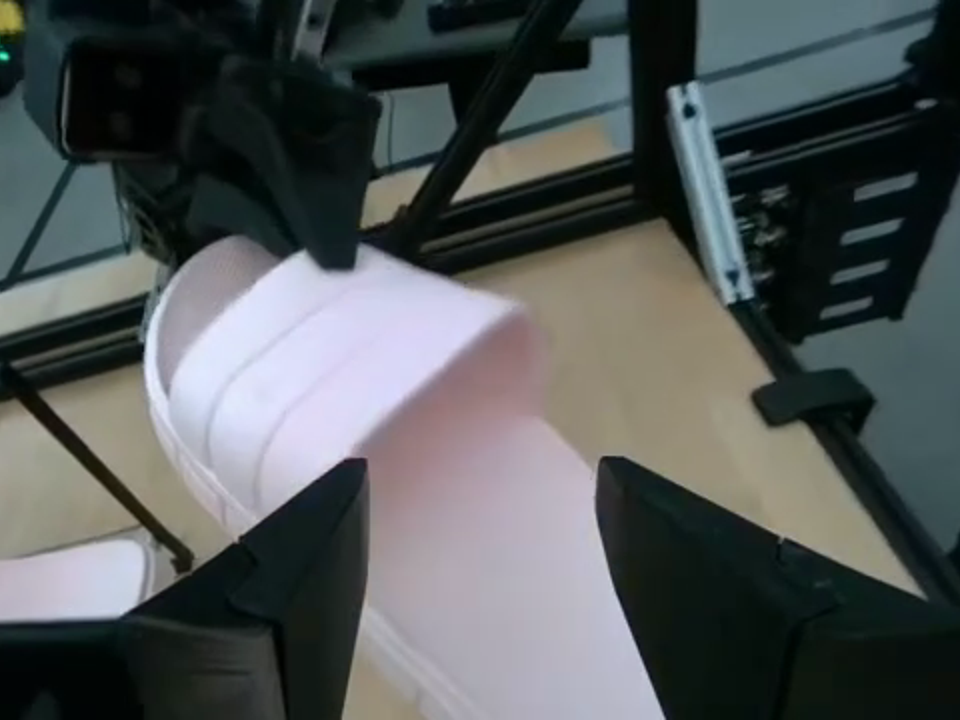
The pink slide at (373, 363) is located 6.6 cm from the end effector's fingertips.
